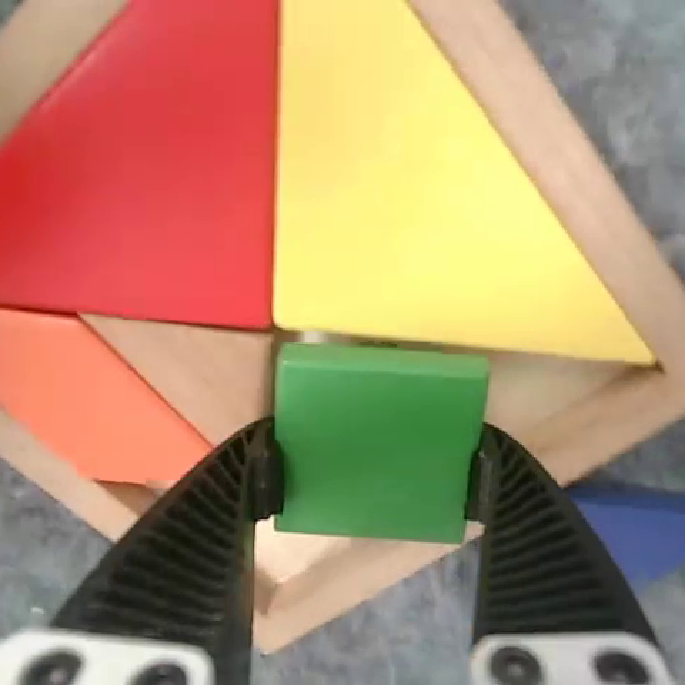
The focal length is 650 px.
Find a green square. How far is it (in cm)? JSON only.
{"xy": [378, 424], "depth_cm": 11.2}
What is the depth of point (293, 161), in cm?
10.3
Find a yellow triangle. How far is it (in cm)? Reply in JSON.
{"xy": [417, 234], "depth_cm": 10.9}
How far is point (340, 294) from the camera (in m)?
0.114
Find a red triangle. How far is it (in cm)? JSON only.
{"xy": [124, 203], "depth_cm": 10.7}
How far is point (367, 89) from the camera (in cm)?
9.9
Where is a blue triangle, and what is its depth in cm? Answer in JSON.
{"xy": [654, 531], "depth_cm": 14.1}
